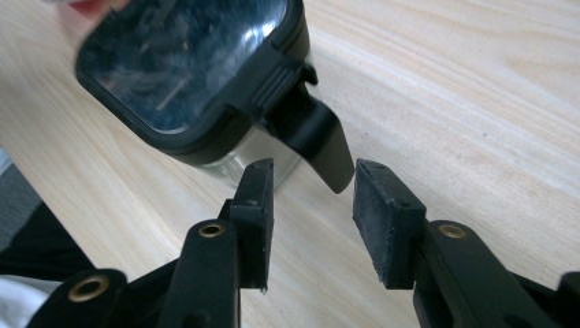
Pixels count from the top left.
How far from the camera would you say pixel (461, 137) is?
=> 15.8 cm
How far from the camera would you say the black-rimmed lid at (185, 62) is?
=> 9.8 cm
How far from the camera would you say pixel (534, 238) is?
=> 13.7 cm
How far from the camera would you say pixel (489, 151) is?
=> 15.3 cm
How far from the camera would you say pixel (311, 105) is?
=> 9.3 cm
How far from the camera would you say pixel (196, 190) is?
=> 18.3 cm
